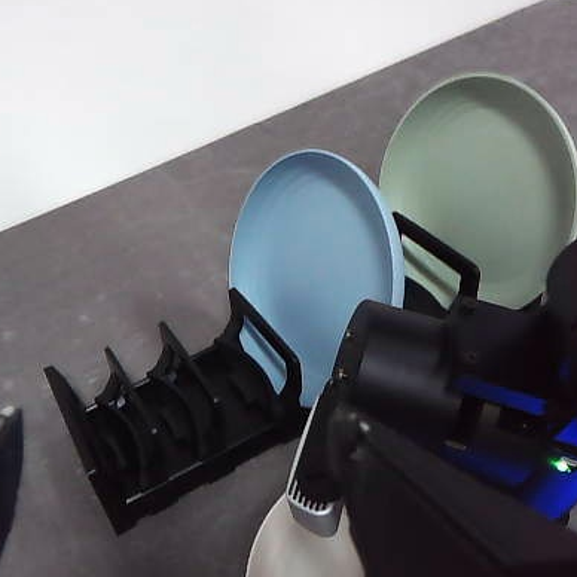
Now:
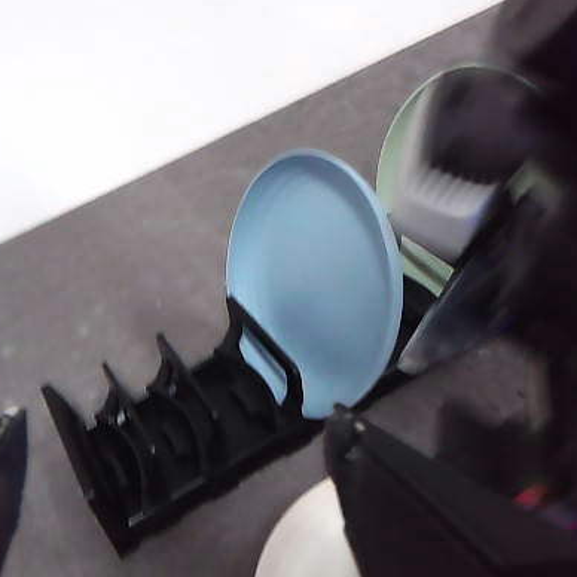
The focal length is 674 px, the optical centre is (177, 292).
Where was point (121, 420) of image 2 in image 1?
[121, 404]
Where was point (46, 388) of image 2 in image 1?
[49, 369]
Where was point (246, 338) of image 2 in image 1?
[246, 329]
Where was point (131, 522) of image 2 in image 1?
[129, 500]
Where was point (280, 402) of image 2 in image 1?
[278, 391]
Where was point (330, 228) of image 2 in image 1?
[334, 224]
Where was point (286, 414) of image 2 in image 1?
[284, 403]
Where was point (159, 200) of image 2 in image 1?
[162, 194]
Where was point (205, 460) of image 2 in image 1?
[204, 444]
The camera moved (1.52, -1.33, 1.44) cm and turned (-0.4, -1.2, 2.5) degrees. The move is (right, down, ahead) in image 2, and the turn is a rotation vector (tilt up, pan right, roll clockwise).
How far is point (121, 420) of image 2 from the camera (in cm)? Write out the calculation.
Match in image 1: (121, 404)
Lens distortion: small
Without the rotation = (121, 404) rotated by (0.4, 1.2, -2.5) degrees = (140, 401)
Disparity in x = 140 - 121 = 19 px
Pixels from centre = 140 - 177 = -37 px
Depth = (focal length × move right - pixels from centre × move ahead) / disparity = (674 × 1.52 - (-37) × 1.44) / 19 = (1024.48 - (-53.28)) / 19 = 1077.76 / 19 = 56.7 cm
